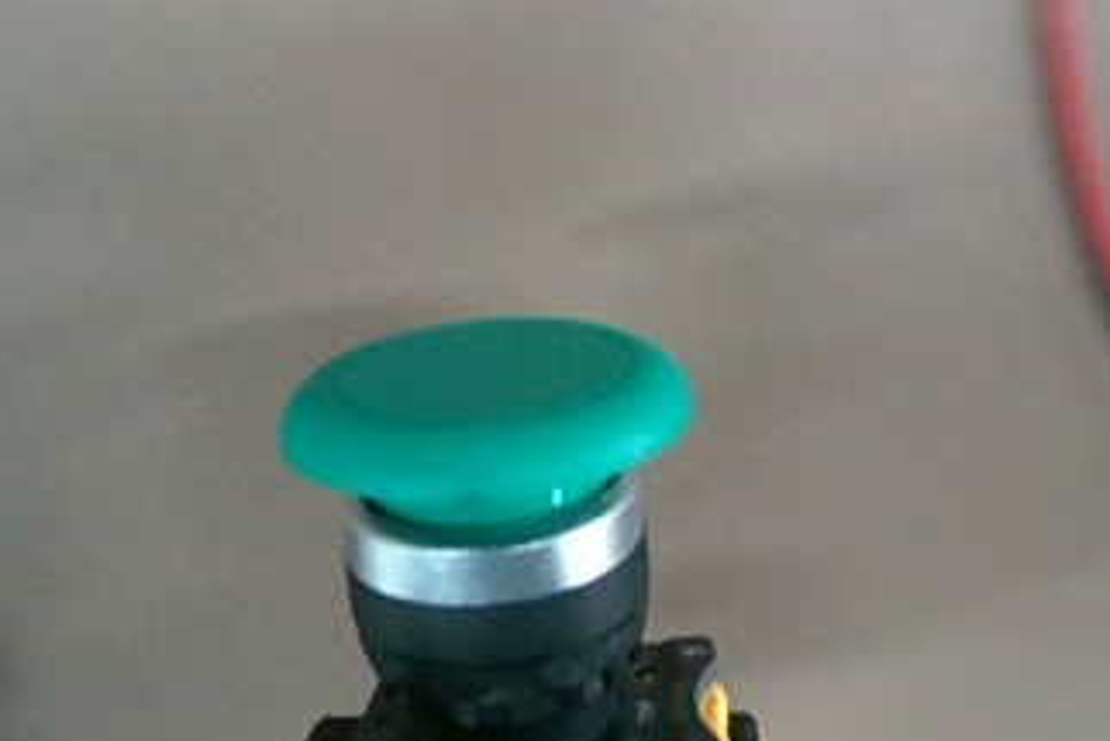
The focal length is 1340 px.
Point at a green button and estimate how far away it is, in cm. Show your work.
Location: (480, 425)
Edges: (288, 459), (691, 402)
Size in pixels = √((691 - 288)² + (459 - 402)²) = 407 px
Real size ≈ 4.0 cm
Distance = focal length × real size / size in pixels = 1340 × 4.0 / 407 = 13.2 cm
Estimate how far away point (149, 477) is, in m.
0.190
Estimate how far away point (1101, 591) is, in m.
0.207
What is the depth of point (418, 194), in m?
0.181
